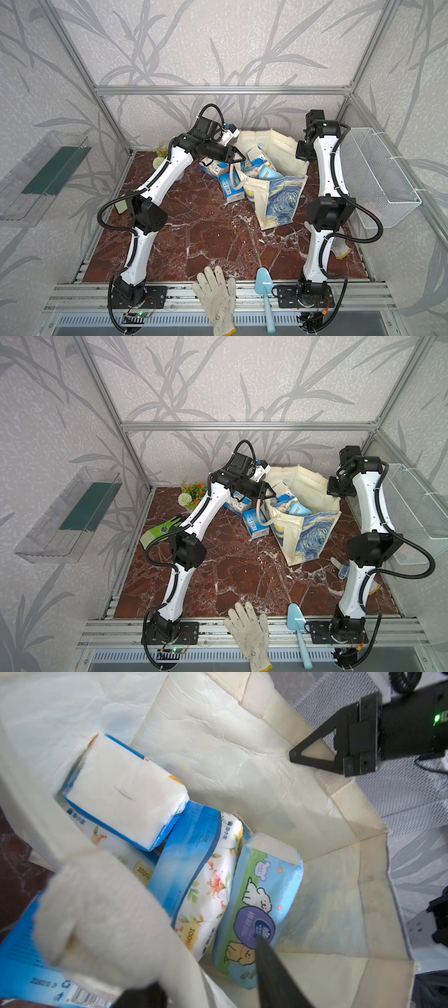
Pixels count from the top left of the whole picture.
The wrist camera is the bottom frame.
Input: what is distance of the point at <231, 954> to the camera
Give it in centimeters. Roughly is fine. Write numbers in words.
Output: Eighteen centimetres
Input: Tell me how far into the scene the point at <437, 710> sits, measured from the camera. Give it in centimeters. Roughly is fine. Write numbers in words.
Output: Seventeen centimetres
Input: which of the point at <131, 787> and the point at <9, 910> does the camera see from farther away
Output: The point at <9, 910>
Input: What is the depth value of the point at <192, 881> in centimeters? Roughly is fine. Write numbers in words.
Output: Seventeen centimetres
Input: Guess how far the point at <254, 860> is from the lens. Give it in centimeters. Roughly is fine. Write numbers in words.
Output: Eighteen centimetres
